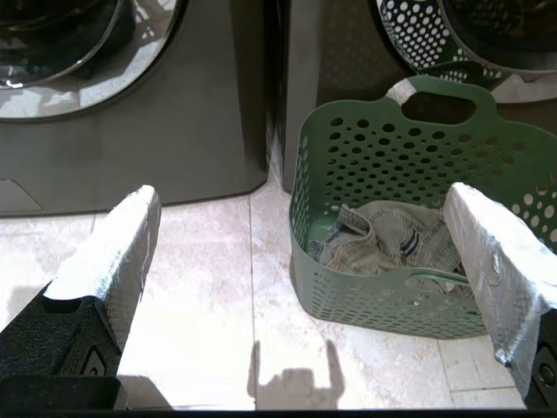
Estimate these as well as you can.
Q: Camera distance of the clothes seen at (382, 244), in m? Round it.
A: approximately 0.68 m
Q: Camera distance of the spot at (370, 51), in m? Round it.
A: approximately 0.49 m
Q: Camera distance of the spot at (250, 24), in m? Round it.
A: approximately 0.50 m
Q: Camera distance of the spot at (205, 164), in m? Round it.
A: approximately 0.70 m
Q: Camera distance of the spot at (38, 162), in m? Round it.
A: approximately 0.63 m
Q: Camera distance of the spot at (470, 379), in m? Round it.
A: approximately 0.67 m
Q: I want to know how far the spot at (145, 175) is from the camera. (Unit: m) Round it.
A: approximately 0.70 m
